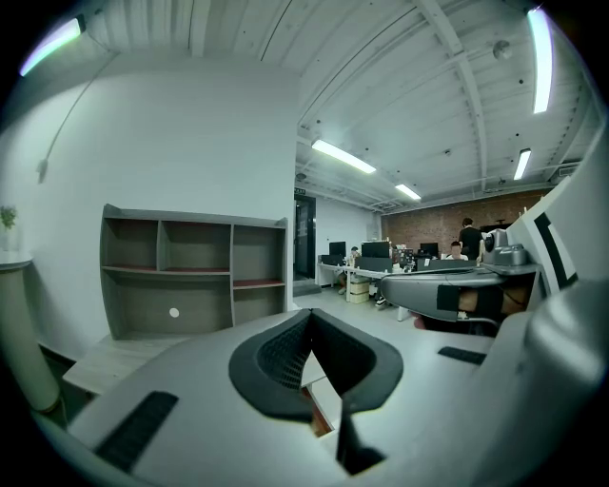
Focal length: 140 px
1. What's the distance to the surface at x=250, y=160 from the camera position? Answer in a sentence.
The surface at x=250, y=160 has a depth from the camera of 720 millimetres.
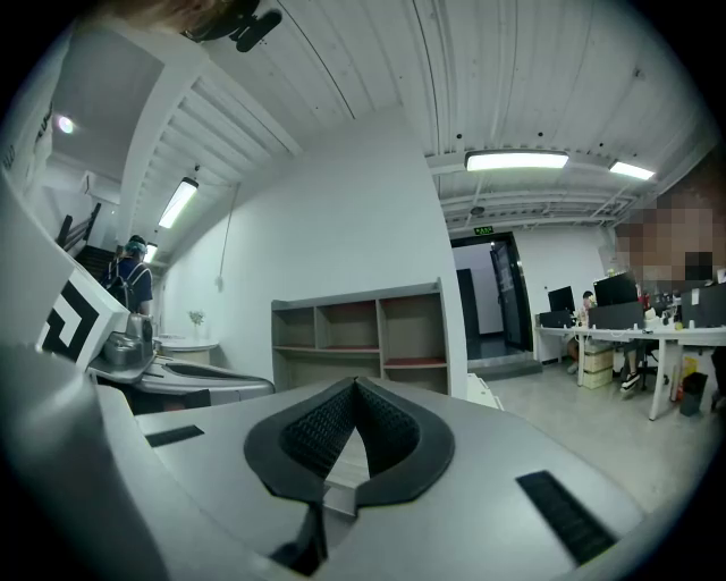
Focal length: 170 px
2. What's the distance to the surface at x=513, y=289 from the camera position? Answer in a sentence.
The surface at x=513, y=289 has a depth from the camera of 2699 millimetres.
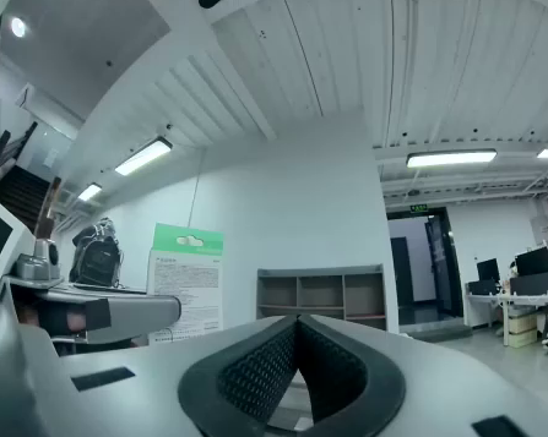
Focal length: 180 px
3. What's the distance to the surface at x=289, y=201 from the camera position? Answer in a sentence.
The surface at x=289, y=201 has a depth from the camera of 1527 millimetres.
